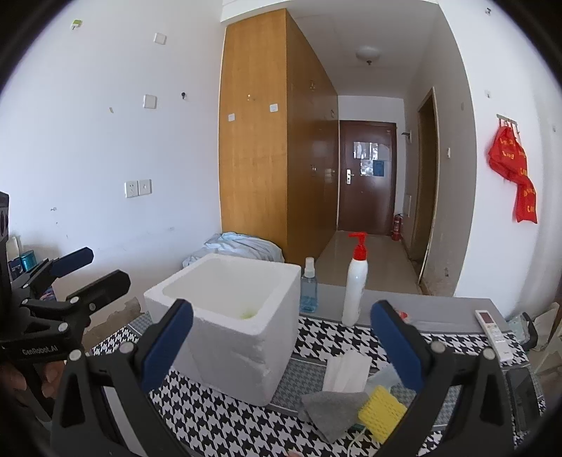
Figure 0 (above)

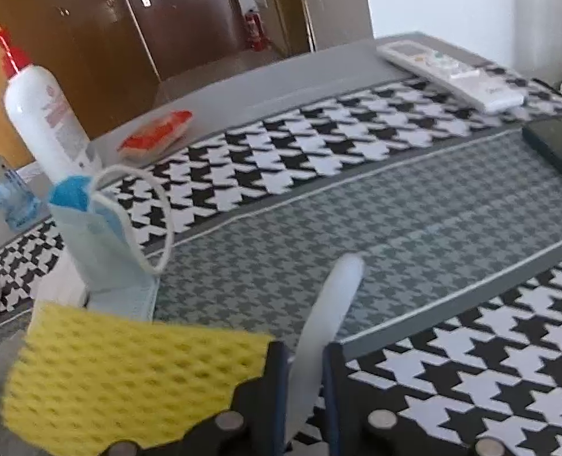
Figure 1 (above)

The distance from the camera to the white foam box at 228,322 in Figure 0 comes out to 206 millimeters.
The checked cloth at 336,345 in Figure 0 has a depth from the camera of 366 millimeters.
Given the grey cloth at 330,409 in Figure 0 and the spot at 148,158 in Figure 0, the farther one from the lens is the spot at 148,158 in Figure 0.
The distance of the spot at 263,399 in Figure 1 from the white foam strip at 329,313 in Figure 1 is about 58 millimeters.
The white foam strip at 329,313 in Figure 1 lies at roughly 135 millimeters from the camera.
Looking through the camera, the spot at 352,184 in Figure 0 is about 3587 millimeters away.
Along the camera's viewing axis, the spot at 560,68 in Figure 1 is 1282 millimeters out.
